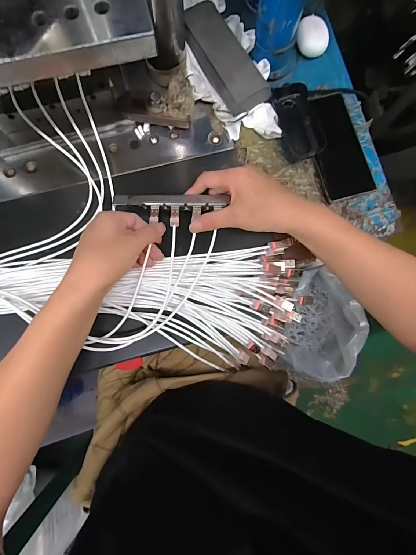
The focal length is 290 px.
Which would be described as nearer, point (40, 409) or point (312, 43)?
point (40, 409)

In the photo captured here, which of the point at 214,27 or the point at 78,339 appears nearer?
the point at 78,339

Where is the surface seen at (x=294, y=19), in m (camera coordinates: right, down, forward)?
(0.110, -0.328, 0.364)

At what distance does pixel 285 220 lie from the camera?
13.47 inches

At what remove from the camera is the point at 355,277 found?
346mm

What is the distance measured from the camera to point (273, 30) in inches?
14.72

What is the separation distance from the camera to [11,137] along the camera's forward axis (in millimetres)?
412

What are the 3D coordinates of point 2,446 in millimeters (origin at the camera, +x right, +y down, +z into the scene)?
(-191, 157, 266)

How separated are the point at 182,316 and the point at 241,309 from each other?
0.263ft

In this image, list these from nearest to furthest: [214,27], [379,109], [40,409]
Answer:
1. [40,409]
2. [214,27]
3. [379,109]

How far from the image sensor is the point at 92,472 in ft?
1.570

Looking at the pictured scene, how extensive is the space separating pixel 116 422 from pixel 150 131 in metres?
0.470

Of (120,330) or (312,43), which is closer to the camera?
(120,330)

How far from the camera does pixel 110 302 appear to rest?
376 millimetres

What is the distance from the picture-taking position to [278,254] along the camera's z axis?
0.399 meters

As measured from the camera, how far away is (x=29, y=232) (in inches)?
18.67

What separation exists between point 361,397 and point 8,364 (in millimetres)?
1385

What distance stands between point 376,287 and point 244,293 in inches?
6.26

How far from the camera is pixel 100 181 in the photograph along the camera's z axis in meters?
0.396

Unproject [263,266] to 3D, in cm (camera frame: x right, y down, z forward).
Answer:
(7.5, -1.5, 38.4)

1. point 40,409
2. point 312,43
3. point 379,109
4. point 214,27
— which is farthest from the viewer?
point 379,109

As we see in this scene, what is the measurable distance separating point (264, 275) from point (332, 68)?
348 mm

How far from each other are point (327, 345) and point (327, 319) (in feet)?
0.305
